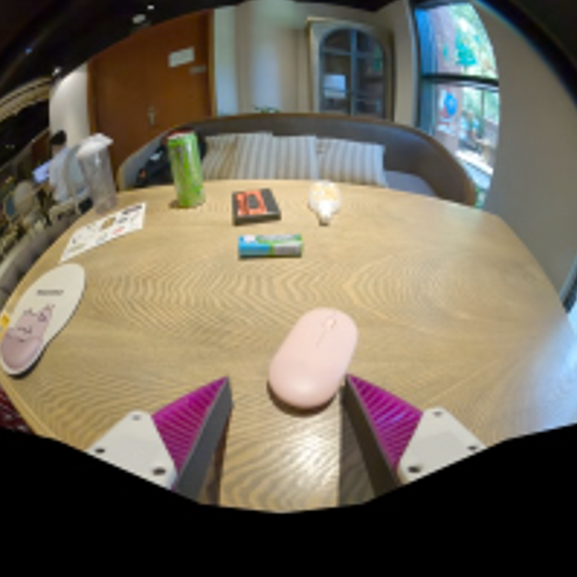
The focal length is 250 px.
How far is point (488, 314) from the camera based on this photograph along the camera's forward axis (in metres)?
0.250

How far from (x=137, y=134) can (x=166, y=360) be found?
3.556m

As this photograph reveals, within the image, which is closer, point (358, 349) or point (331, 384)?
point (331, 384)

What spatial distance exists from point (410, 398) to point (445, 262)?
233mm

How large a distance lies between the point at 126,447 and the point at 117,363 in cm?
18.4

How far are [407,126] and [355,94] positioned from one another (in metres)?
1.117

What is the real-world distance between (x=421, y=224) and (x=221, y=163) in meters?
1.136

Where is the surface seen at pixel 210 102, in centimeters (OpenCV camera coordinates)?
(-90.4, -217.6, 227.3)

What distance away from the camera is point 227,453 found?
0.159m

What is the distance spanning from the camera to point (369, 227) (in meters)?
0.395

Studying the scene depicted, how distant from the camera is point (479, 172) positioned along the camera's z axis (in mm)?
1170

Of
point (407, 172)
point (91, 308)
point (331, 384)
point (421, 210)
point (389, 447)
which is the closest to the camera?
point (389, 447)

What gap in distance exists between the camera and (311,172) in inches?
41.99

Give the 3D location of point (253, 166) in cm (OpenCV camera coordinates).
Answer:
(-16.0, -57.0, 108.7)

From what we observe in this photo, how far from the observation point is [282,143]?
116.2 centimetres

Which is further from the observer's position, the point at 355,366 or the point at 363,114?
the point at 363,114

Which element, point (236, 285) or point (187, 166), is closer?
point (236, 285)

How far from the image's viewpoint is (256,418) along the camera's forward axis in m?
0.183

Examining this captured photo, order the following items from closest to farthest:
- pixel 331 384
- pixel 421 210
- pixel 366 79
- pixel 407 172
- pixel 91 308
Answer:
pixel 331 384 < pixel 91 308 < pixel 421 210 < pixel 407 172 < pixel 366 79

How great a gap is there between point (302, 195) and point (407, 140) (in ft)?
3.711

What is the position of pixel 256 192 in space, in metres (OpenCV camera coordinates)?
(-0.061, -0.185, 0.464)

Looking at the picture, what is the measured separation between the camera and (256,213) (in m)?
0.401

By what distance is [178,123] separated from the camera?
94.70 inches
